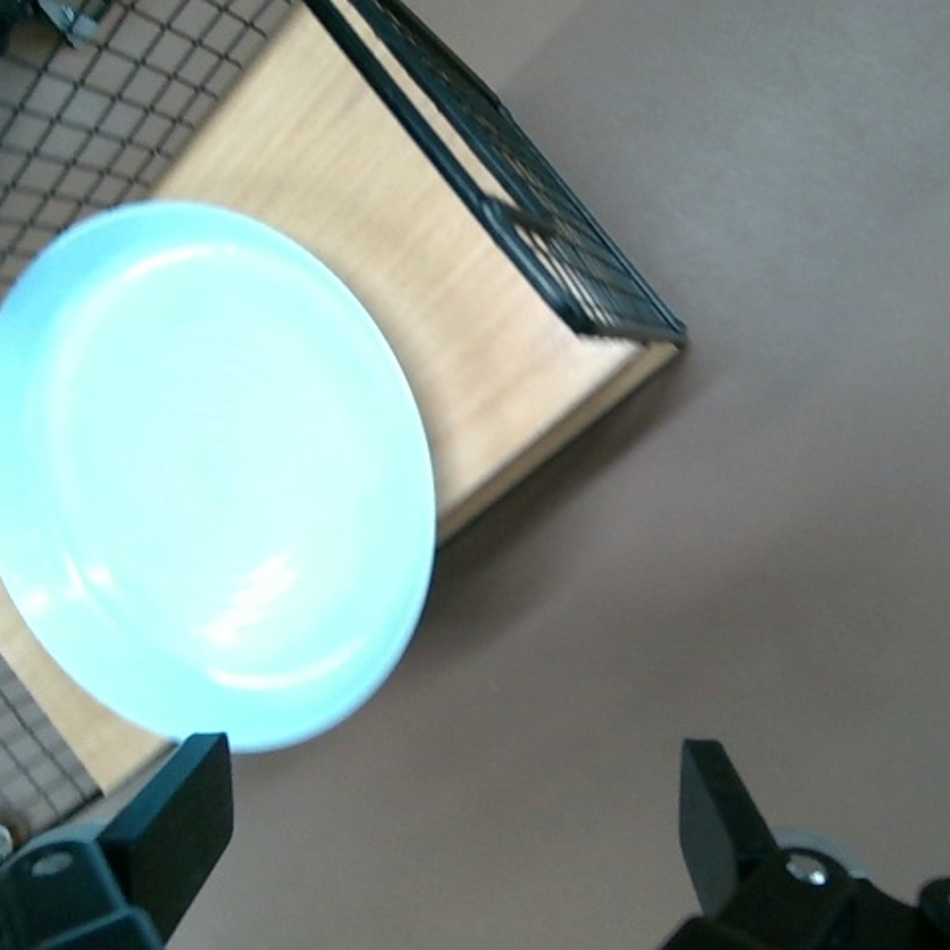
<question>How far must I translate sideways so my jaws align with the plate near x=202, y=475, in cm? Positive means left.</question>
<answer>+11.1</answer>
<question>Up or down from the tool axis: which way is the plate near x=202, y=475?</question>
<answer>up</answer>
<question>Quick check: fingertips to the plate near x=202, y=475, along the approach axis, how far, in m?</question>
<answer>0.147</answer>
